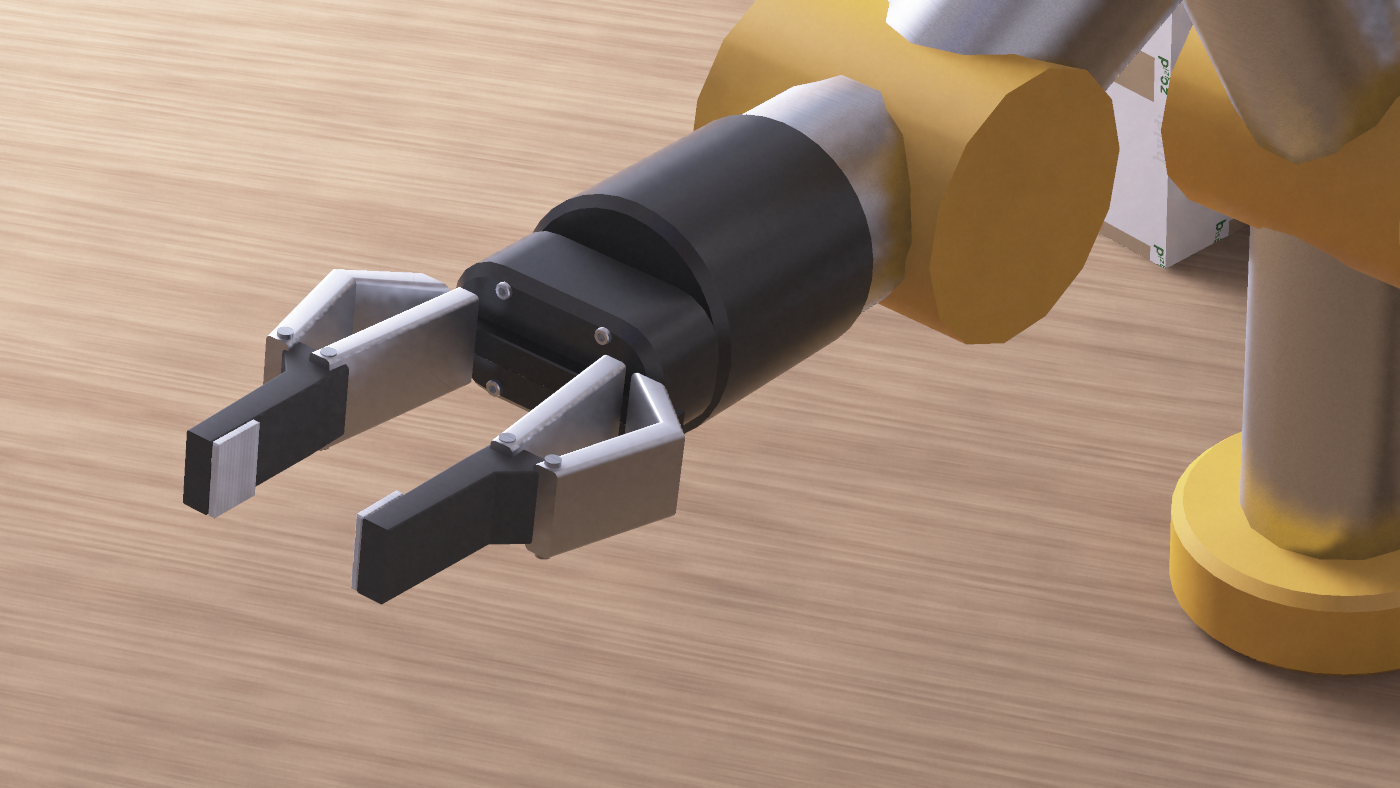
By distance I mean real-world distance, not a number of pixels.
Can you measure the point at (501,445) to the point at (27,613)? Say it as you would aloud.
forty-nine centimetres
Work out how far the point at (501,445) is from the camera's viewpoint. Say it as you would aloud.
one hundred eleven centimetres
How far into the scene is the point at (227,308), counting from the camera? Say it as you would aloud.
one hundred seventy-one centimetres
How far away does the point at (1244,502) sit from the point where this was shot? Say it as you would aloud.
one hundred fifty-one centimetres
